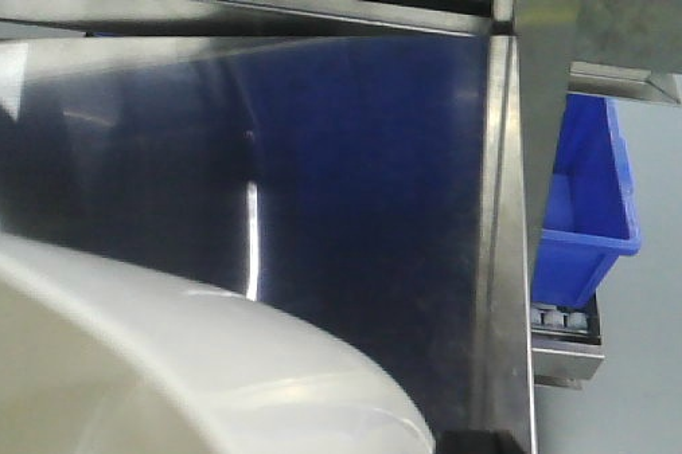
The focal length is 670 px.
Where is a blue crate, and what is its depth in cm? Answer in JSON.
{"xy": [589, 222], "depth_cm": 101.8}
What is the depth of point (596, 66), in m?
0.60
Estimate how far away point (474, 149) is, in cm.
40.7
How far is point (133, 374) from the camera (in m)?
0.17
